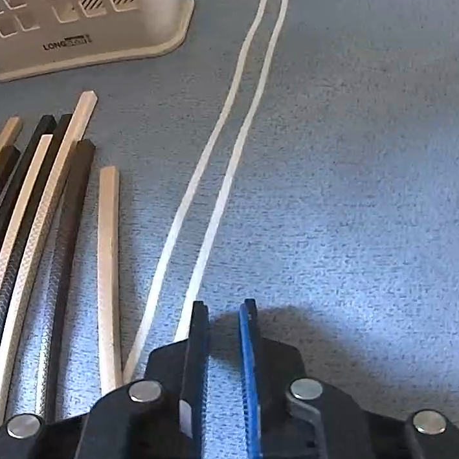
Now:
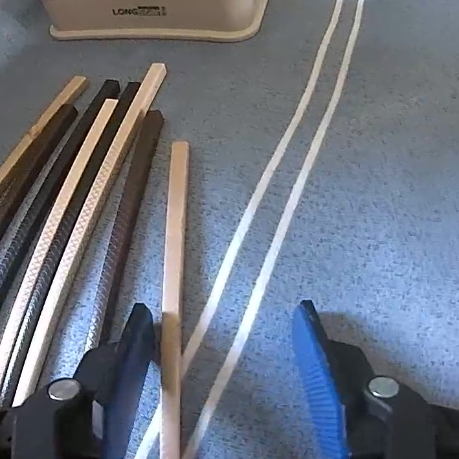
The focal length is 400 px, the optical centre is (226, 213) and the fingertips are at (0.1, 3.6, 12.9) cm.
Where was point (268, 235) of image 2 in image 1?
[195, 246]
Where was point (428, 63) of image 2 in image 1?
[353, 41]
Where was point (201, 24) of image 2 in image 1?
[126, 43]
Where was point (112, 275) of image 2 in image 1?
[55, 304]
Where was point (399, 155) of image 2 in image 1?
[328, 143]
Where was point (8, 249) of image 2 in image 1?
out of view
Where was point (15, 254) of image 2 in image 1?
out of view
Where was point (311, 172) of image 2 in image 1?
[235, 176]
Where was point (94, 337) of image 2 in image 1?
[44, 364]
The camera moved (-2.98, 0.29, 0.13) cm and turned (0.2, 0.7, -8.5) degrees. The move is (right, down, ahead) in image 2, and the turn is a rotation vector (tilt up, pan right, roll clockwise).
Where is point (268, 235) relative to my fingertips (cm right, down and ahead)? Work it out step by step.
Same point in image 1: (195, 246)
Lens distortion: small
Without the rotation = (195, 246) rotated by (-0.2, -0.7, 8.5) degrees = (185, 242)
Disparity in x = 185 - 268 = -83 px
Pixels from centre = 185 - 226 = -41 px
Depth = (focal length · move right - pixels from centre · move ahead) / disparity = (400 · (-2.98) - (-41) · 0.13) / (-83) = (-1192 - (-5.33)) / (-83) = -1186.67 / (-83) = 14.3 cm
Right of the camera = (x - centre x) · depth / focal length = (268 - 226) · 14.3 / 400 = 1.5 cm
Down from the camera = (y - centre y) · depth / focal length = (235 - 213) · 14.3 / 400 = 0.8 cm
From the fingertips = (right, down, depth) - fingertips = (1.5, 0.8, 14.3) - (0.1, 3.6, 12.9) = (1.4, -2.8, 1.4) cm
Between the fingers? no
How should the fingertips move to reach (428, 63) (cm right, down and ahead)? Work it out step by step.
Same point in image 1: (353, 41)
Lens distortion: too large to triangulate
Depth by eye ≈ 17.3 cm
Right of the camera ≈ 10.2 cm
Down from the camera ≈ -7.6 cm
From the fingertips = (right, down, depth) - fingertips = (10.2, -7.6, 17.3) - (0.1, 3.6, 12.9) = (10.1, -11.2, 4.4) cm
Between the fingers? no
